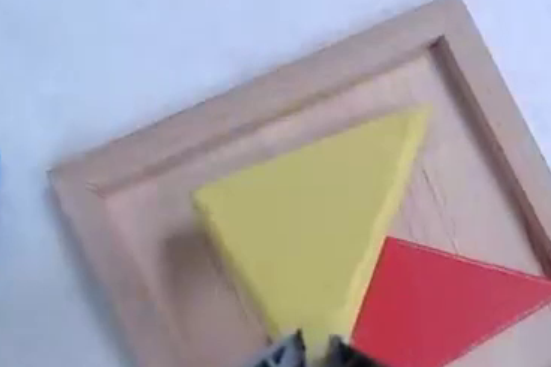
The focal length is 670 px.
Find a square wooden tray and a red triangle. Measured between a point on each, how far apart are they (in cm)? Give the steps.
Square wooden tray: at (484, 199), depth ≈ 19.4 cm
Red triangle: at (433, 304), depth ≈ 18.3 cm
Difference across the image ≈ 3.3 cm
Depth difference = 19.4 - 18.3 = 1.1 cm
Straight-line distance = sqrt(difference across the image^2 + depth difference^2) = sqrt(3.3^2 + 1.1^2) = 3.5 cm
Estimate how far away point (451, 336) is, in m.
0.182
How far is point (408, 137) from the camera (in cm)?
17.3
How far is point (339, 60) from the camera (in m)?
0.191
